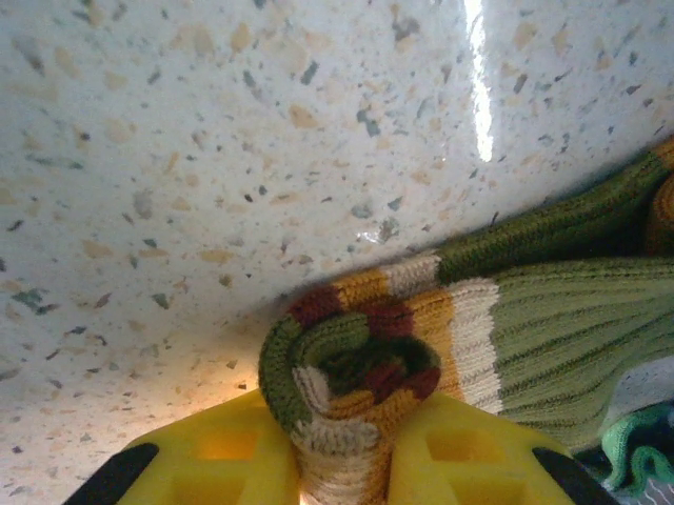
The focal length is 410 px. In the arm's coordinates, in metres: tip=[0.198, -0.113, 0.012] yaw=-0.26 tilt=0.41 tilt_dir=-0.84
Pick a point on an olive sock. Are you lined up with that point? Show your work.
Olive sock: pixel (558, 337)
Going straight down, the gripper lands at: (332, 377)
Offset right in the picture ≈ 0.056 m
Offset up in the picture ≈ 0.004 m
Picture right, in the arm's axes = (cos(yaw), sin(yaw)) = (cos(-0.26), sin(-0.26)) = (0.966, -0.257)
Picture up, in the arm's axes = (-sin(yaw), cos(yaw)) = (0.257, 0.966)
Move = offset right * picture right + offset up * picture up = 0.056 * (0.966, -0.257) + 0.004 * (0.257, 0.966) = (0.055, -0.011) m
Target = tip + move = (0.198, -0.113) + (0.055, -0.011) = (0.253, -0.124) m
Distance to move = sqrt(0.055^2 + (-0.011)^2) = 0.056 m
Lined up (within 0.02 m)? 0.056 >= 0.02, so no
